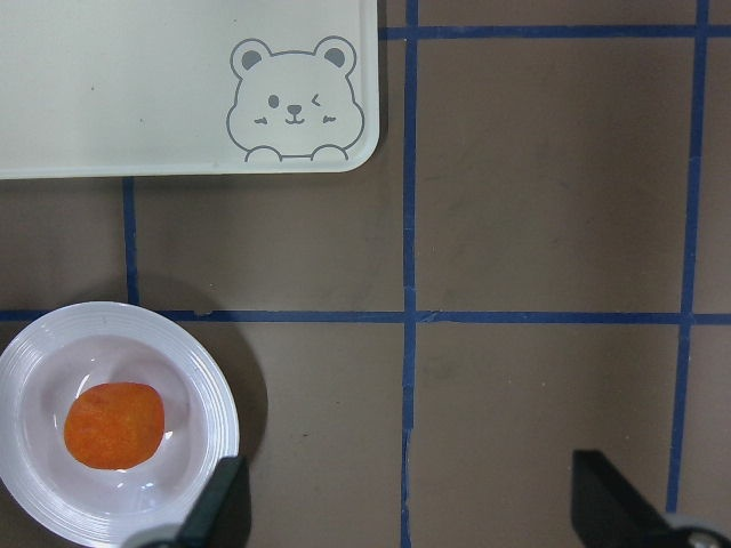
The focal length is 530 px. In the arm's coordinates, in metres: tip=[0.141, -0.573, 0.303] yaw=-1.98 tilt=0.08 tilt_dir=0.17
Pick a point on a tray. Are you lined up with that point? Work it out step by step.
Tray: at (137, 91)
Going straight down, the gripper lands at: (397, 322)
Offset right in the image ~ -0.215 m
Offset up in the image ~ 0.204 m
Image right, in the arm's axes = (cos(yaw), sin(yaw)) = (cos(-1.98), sin(-1.98)) = (-0.398, -0.917)
Image up, in the arm's axes = (-sin(yaw), cos(yaw)) = (0.917, -0.398)
Move = offset right * image right + offset up * image up = -0.215 * (-0.398, -0.917) + 0.204 * (0.917, -0.398) = (0.273, 0.116) m
Goal = tip + move = (0.141, -0.573) + (0.273, 0.116) = (0.414, -0.457) m
Length of the move = sqrt(0.273**2 + 0.116**2) = 0.297 m
Lined up (within 0.02 m)? 0.297 >= 0.02, so no
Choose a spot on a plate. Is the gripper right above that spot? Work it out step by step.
Plate: at (218, 387)
Going straight down, the gripper lands at: (397, 322)
Offset right in the image ~ -0.152 m
Offset up in the image ~ -0.047 m
Image right, in the arm's axes = (cos(yaw), sin(yaw)) = (cos(-1.98), sin(-1.98)) = (-0.398, -0.917)
Image up, in the arm's axes = (-sin(yaw), cos(yaw)) = (0.917, -0.398)
Move = offset right * image right + offset up * image up = -0.152 * (-0.398, -0.917) + (-0.047) * (0.917, -0.398) = (0.017, 0.158) m
Goal = tip + move = (0.141, -0.573) + (0.017, 0.158) = (0.158, -0.415) m
Length of the move = sqrt(0.017**2 + 0.158**2) = 0.159 m
Lined up (within 0.02 m)? 0.159 >= 0.02, so no
